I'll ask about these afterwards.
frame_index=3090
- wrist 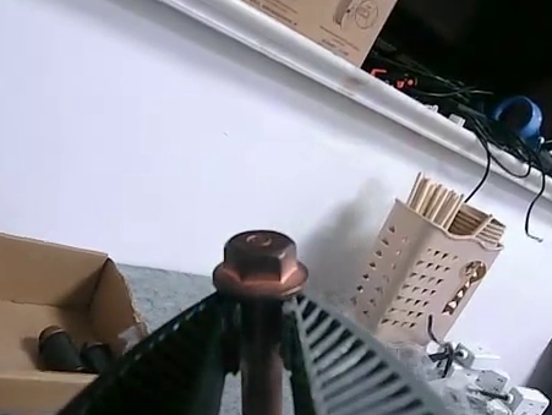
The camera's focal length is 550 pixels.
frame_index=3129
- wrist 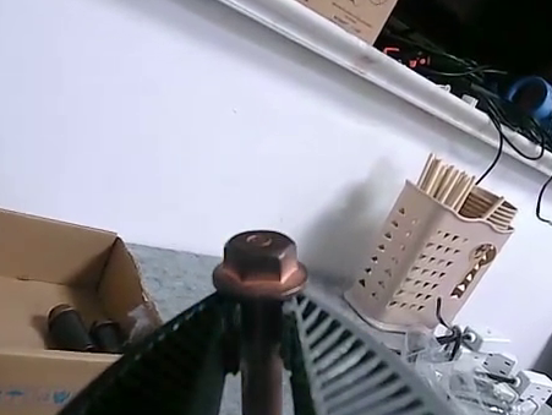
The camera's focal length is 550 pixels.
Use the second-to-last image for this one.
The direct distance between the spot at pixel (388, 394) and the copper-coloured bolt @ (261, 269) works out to 3.9 centimetres.
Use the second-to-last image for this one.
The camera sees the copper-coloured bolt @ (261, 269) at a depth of 11.9 centimetres.
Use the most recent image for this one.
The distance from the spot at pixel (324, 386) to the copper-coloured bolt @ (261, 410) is 4.2 centimetres.
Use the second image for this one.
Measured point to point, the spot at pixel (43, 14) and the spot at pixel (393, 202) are 45.5 centimetres apart.
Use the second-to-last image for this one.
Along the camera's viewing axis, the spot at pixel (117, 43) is 45.2 centimetres out.
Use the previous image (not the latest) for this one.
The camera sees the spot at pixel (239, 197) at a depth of 57.8 centimetres.
